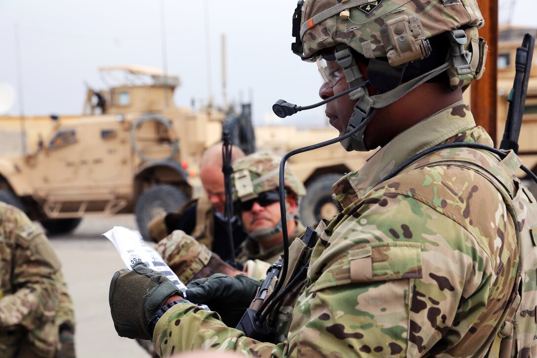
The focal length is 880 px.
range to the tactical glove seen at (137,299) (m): 1.3
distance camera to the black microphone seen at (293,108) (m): 1.4
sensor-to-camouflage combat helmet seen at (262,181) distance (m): 2.4
